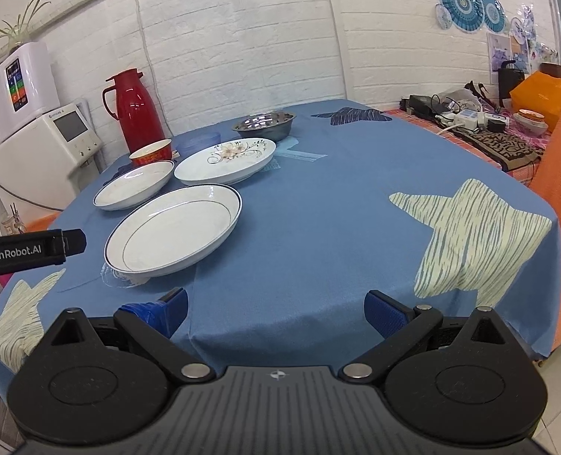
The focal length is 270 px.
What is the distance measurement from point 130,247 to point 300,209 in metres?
0.218

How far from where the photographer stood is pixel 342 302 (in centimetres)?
20.4

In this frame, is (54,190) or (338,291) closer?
(338,291)

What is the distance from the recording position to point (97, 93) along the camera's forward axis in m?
0.770

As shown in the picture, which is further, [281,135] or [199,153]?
[281,135]

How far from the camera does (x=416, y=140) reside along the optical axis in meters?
0.453

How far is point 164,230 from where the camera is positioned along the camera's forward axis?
331 millimetres

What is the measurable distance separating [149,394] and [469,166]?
45.4 centimetres

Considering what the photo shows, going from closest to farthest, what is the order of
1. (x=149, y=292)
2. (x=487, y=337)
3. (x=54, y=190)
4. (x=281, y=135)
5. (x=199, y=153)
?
1. (x=487, y=337)
2. (x=149, y=292)
3. (x=199, y=153)
4. (x=281, y=135)
5. (x=54, y=190)

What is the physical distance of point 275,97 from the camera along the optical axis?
0.913m

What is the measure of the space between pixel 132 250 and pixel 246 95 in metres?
0.772

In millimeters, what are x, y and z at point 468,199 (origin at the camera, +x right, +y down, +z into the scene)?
(229, -33, 279)

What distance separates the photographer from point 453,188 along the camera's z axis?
0.304 metres

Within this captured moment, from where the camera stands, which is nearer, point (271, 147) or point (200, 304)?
point (200, 304)

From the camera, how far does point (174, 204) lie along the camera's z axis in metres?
0.371

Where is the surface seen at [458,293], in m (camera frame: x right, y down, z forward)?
(0.161, 0.060, 0.208)

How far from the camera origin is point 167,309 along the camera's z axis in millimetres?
106

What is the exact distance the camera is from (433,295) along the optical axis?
0.203m

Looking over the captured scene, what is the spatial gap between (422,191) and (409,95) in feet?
2.940

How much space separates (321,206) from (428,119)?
0.768m

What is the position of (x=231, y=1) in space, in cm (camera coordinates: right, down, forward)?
(-16.7, -77.1, 69.5)

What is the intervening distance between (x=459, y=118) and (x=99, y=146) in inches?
50.13

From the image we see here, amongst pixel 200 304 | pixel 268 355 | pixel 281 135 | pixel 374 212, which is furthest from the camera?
pixel 281 135
